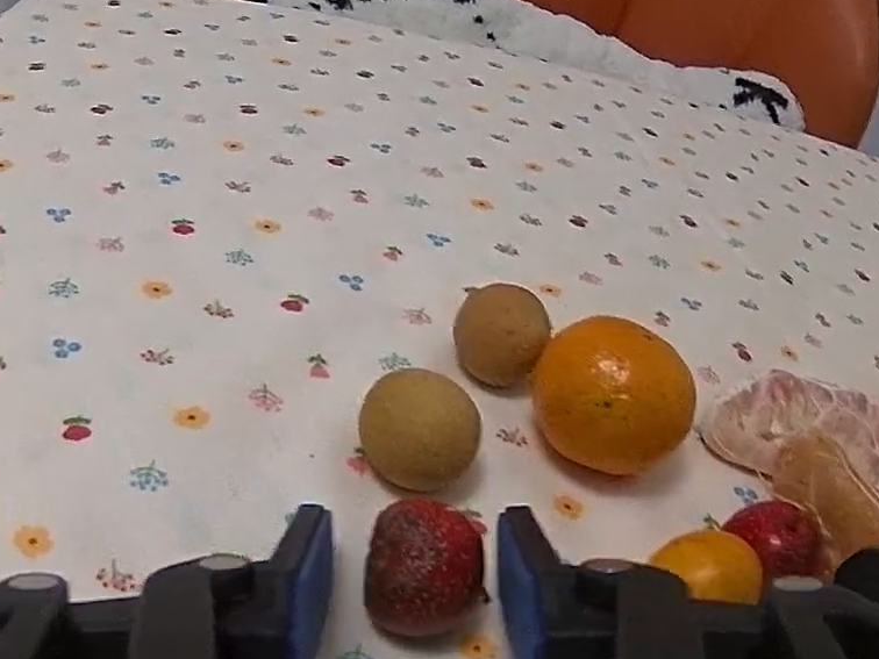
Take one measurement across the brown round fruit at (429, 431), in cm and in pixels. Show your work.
Actual size ~ 2.6 cm
Endpoints: (358, 420), (478, 440)
Size in pixels = sqrt((478 - 358)**2 + (440 - 420)**2) = 122 px
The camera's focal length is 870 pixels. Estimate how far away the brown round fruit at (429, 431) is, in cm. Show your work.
Depth = focal length * actual size / size in pixels = 870 * 2.6 / 122 = 18.5 cm
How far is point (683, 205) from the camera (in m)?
0.349
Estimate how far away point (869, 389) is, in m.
0.272
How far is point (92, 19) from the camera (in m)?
0.359
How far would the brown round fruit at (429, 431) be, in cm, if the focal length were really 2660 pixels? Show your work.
Depth = focal length * actual size / size in pixels = 2660 * 2.6 / 122 = 56.7 cm
